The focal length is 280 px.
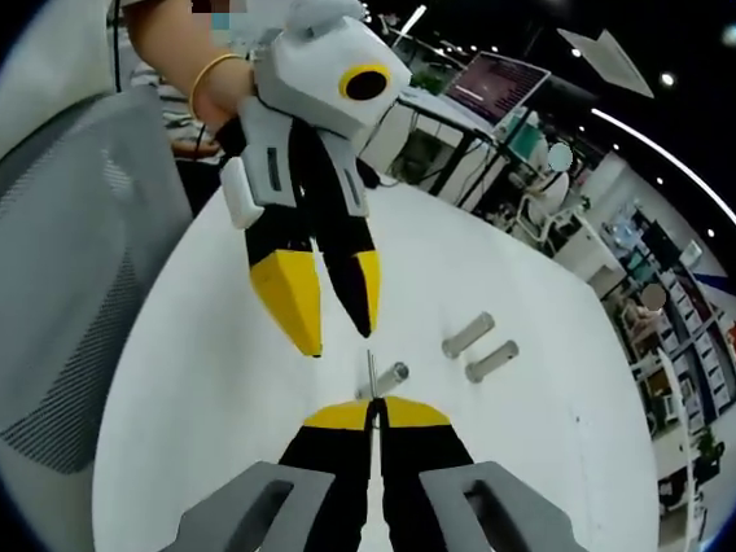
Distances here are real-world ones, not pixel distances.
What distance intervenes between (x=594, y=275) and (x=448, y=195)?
102.43 inches

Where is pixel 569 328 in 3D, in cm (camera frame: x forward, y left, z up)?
(48.6, -45.0, -11.7)

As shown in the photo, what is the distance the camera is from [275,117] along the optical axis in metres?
0.120

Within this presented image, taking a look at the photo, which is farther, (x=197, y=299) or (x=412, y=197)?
(x=412, y=197)

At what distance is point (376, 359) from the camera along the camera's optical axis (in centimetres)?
24.9

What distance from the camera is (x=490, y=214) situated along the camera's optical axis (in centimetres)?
219.1

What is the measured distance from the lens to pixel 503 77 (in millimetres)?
517

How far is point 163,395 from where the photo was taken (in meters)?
0.143

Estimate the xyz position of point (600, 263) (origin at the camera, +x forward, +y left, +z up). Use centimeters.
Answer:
(259.3, -298.7, 16.5)

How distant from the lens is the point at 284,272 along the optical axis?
107 millimetres

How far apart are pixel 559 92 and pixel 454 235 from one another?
66.66 inches

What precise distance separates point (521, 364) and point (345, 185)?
1.131ft

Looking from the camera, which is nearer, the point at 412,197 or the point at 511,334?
the point at 511,334

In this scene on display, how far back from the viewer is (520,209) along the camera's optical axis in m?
2.018

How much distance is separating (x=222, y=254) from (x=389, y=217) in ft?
0.865

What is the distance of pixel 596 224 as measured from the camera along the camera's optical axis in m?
3.968

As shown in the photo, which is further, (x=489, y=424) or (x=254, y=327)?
(x=489, y=424)
